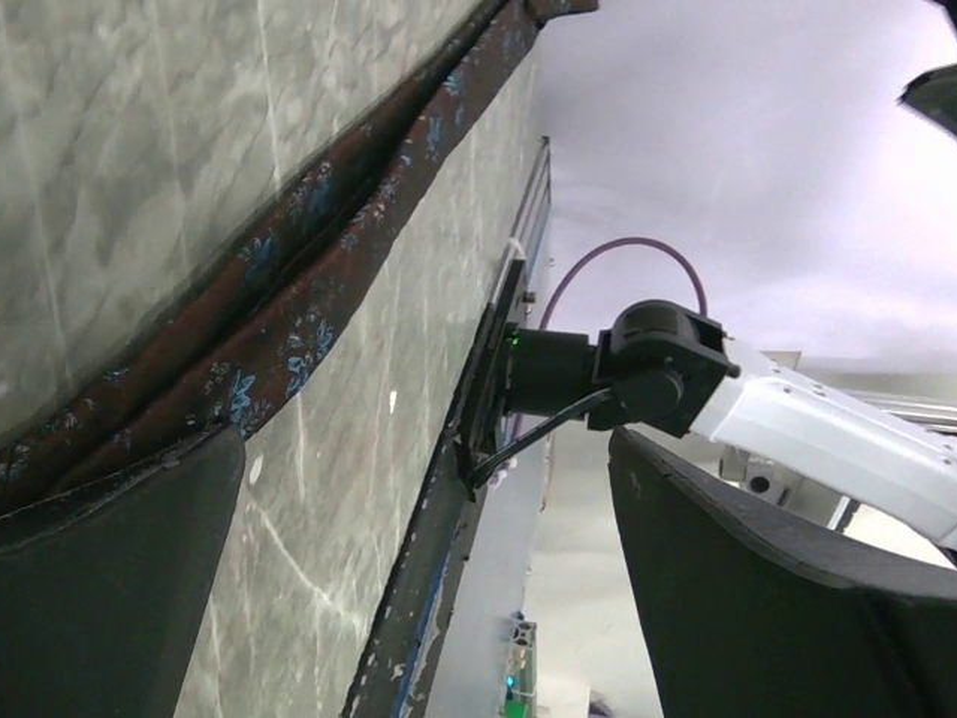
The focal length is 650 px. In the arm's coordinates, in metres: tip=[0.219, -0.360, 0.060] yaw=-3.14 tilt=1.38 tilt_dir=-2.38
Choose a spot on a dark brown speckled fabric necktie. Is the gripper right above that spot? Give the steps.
Dark brown speckled fabric necktie: pixel (222, 365)
Spot straight below the gripper: (272, 426)
Offset right in the picture ~ -0.019 m
Offset up in the picture ~ 0.018 m
Picture right, in the arm's axes = (cos(yaw), sin(yaw)) = (cos(-3.14), sin(-3.14)) = (-1.000, -0.002)
Picture up, in the arm's axes = (-sin(yaw), cos(yaw)) = (0.002, -1.000)
Move = offset right * picture right + offset up * picture up = -0.019 * (-1.000, -0.002) + 0.018 * (0.002, -1.000) = (0.019, -0.018) m
Target = tip + move = (0.219, -0.360) + (0.019, -0.018) = (0.238, -0.378) m
Length of the move = sqrt(0.019**2 + (-0.018)**2) = 0.026 m
Lined up (within 0.02 m)? 0.026 >= 0.02, so no
